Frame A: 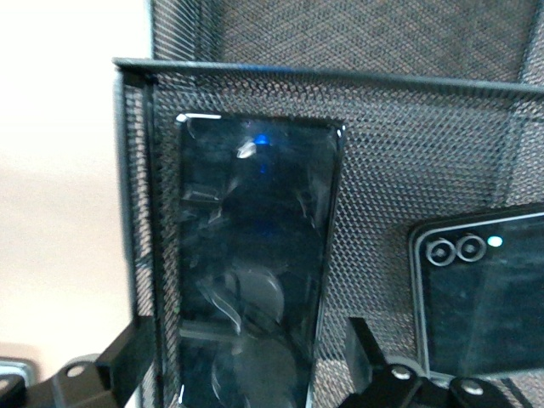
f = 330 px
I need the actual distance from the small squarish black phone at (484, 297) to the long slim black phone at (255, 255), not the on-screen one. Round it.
about 13 cm
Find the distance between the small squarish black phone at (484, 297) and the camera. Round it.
about 17 cm
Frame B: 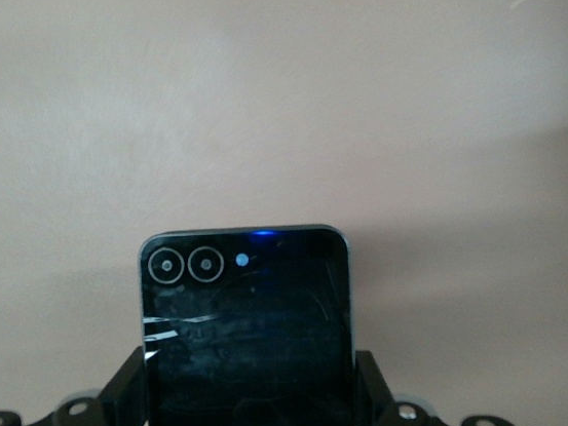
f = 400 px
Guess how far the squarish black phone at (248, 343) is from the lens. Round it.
about 14 cm
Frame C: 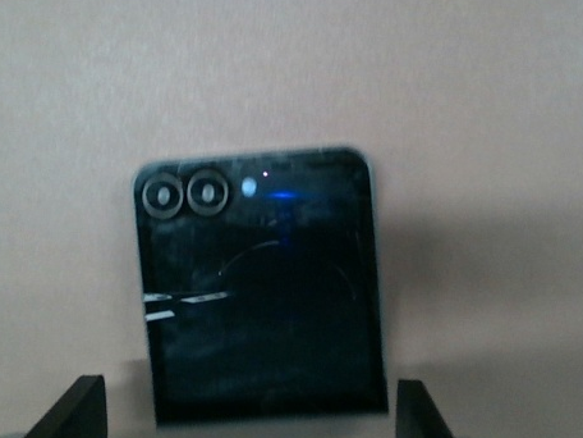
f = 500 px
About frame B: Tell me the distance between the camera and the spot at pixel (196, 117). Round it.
about 25 cm
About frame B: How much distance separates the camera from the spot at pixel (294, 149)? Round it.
about 26 cm
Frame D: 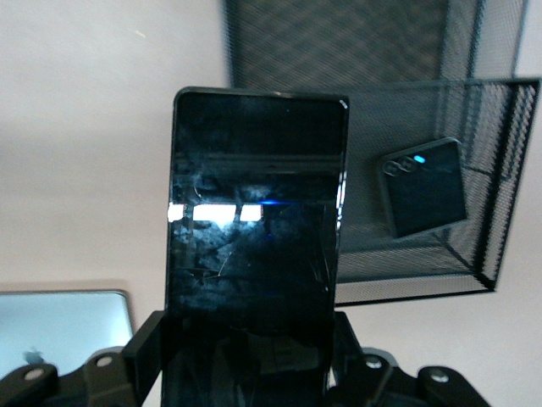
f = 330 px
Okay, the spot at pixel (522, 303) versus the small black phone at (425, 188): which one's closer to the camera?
the small black phone at (425, 188)
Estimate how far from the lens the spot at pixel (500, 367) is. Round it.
about 56 cm
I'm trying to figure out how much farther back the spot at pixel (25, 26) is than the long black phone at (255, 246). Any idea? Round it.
about 23 cm
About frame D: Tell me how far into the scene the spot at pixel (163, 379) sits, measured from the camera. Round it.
about 14 cm
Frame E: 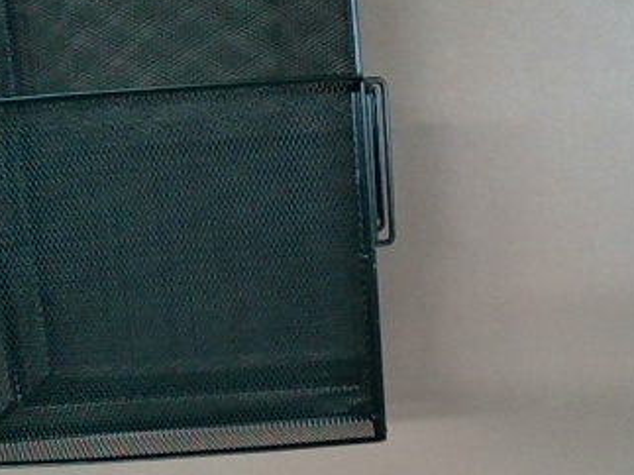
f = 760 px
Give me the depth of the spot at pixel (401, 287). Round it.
about 56 cm
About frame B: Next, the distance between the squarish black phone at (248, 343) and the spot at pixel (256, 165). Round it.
about 14 cm
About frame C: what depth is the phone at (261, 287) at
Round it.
about 15 cm
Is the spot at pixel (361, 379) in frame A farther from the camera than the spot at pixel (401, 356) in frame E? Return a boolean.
false
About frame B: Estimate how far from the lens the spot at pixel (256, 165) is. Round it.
about 26 cm
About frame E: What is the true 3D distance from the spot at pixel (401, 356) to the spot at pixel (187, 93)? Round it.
about 26 cm
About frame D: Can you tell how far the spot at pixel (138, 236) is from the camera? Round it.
about 45 cm
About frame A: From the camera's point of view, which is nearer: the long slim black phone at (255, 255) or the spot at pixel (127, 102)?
the spot at pixel (127, 102)
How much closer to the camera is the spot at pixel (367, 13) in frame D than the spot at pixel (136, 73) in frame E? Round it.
17 cm
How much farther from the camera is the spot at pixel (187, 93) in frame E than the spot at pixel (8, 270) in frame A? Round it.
10 cm
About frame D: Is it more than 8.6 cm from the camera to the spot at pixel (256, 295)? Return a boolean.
true
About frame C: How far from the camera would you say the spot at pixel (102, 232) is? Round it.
about 16 cm
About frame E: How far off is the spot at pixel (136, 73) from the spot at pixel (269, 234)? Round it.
about 15 cm
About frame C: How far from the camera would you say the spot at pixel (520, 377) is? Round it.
about 16 cm
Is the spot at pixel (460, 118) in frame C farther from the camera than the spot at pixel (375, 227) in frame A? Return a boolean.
false
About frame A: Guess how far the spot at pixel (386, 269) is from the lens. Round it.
about 29 cm
